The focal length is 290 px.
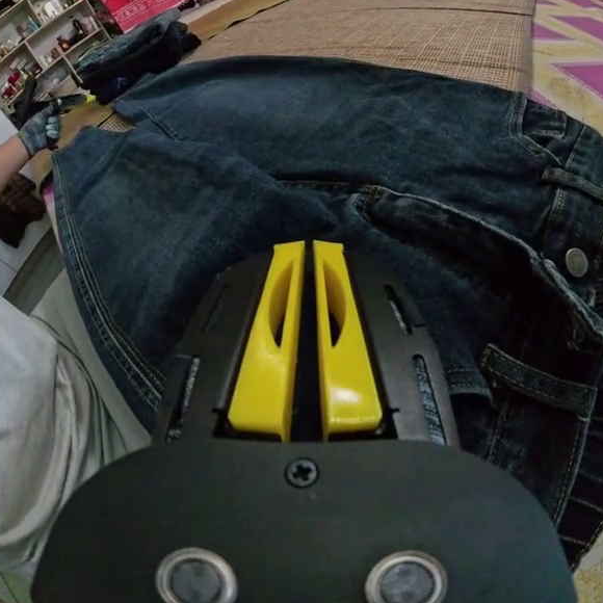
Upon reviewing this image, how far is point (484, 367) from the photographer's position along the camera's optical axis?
14.3 cm

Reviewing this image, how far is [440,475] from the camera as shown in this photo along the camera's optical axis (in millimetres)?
49

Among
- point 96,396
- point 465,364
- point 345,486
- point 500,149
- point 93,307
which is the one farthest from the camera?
point 96,396

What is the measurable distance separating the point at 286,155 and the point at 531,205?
9.41 inches

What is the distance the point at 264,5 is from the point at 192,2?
2.25m

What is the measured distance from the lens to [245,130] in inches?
13.05

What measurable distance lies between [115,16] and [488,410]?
137.60 inches

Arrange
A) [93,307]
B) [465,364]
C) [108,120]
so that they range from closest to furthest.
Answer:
1. [465,364]
2. [93,307]
3. [108,120]

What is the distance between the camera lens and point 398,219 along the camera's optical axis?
19.0cm

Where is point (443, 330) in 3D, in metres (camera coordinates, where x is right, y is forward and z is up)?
(0.080, 0.156, -0.018)

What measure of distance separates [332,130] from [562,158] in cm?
23.7

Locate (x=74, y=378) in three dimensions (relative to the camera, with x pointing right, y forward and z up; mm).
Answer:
(-366, 396, -142)

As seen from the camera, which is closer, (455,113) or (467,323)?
(467,323)

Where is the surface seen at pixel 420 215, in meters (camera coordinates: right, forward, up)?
(0.080, 0.179, 0.055)

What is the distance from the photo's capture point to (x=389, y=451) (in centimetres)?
5.5

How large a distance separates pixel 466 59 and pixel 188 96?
1.671ft

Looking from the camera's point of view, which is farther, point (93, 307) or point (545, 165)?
point (93, 307)

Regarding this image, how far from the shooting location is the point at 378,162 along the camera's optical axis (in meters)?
0.24

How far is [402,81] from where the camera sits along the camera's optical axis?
0.29 meters

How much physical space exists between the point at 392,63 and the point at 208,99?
0.32 m

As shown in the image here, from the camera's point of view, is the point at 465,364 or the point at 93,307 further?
the point at 93,307

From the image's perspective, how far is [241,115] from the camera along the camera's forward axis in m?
0.35

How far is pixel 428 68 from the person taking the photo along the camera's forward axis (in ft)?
0.97
